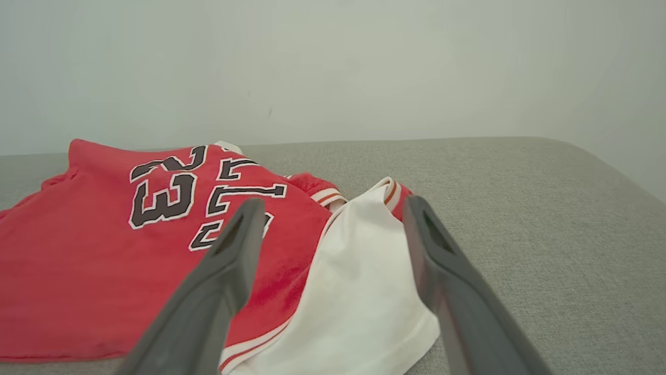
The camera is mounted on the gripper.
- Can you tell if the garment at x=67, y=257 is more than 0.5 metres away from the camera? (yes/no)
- no
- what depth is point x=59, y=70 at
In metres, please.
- 0.64 metres
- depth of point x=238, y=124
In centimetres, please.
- 67 centimetres
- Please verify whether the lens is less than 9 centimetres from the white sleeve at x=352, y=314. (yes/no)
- no
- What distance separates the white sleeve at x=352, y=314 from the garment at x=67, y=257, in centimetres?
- 23 centimetres
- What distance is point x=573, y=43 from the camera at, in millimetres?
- 579 millimetres
